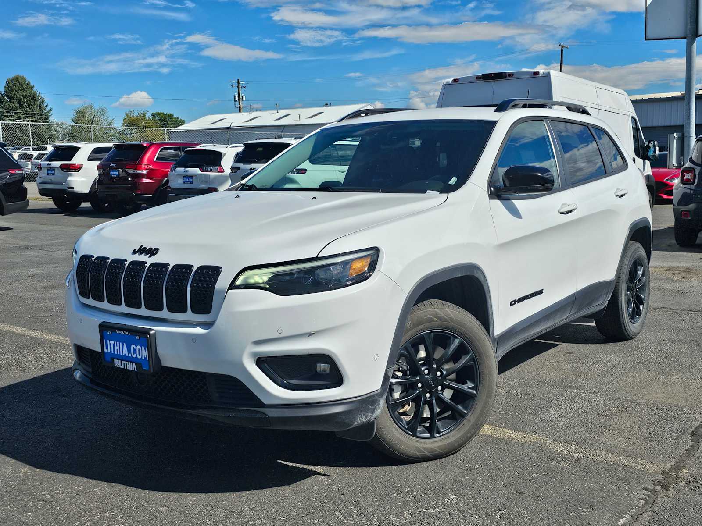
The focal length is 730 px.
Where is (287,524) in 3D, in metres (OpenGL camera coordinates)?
(-0.26, -1.05, -2.93)

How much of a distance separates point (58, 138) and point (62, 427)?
37.5 meters

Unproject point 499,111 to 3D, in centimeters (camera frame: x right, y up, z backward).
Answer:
(91, 93, -445)

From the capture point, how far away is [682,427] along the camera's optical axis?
389 cm

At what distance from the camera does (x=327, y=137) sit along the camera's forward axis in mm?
4867

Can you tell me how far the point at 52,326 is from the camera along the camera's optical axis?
20.8 feet

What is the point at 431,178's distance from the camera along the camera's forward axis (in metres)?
4.02

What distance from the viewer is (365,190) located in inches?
161

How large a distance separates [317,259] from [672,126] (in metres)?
48.4

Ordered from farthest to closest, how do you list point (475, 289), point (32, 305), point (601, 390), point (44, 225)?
point (44, 225) > point (32, 305) > point (601, 390) > point (475, 289)

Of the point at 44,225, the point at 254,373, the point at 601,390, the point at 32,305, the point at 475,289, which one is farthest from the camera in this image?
the point at 44,225

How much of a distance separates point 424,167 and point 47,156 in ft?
55.5

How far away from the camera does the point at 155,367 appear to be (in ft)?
10.1

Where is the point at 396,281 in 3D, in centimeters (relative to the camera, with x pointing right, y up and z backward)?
(20, -8, -312)

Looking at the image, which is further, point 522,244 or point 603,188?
point 603,188

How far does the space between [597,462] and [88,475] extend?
2.41 meters

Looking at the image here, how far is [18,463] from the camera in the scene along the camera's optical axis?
355 centimetres

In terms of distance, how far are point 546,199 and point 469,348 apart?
1281mm

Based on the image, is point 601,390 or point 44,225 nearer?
point 601,390

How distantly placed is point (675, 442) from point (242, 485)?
2.18 metres

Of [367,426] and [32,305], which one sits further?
[32,305]

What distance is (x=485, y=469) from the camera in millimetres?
3406

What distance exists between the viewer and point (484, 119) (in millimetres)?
4297
